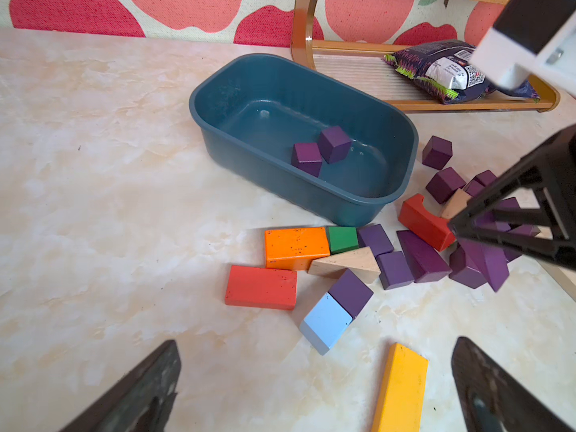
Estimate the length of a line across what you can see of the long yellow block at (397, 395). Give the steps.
Physical size ≈ 3.4 cm
Endpoints: (379, 392), (423, 400)
Apparent size = √((423 − 379)² + (400 − 392)²) = 45 px
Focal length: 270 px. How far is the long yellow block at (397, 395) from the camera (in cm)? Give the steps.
Distance from the camera = focal length × physical size / apparent size = 270 × 3.4 / 45 = 20.4 cm
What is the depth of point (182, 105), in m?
0.368
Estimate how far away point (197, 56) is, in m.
0.438
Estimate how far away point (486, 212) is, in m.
0.186
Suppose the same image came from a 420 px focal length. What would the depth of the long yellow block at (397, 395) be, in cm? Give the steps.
Distance from the camera = focal length × physical size / apparent size = 420 × 3.4 / 45 = 31.7 cm
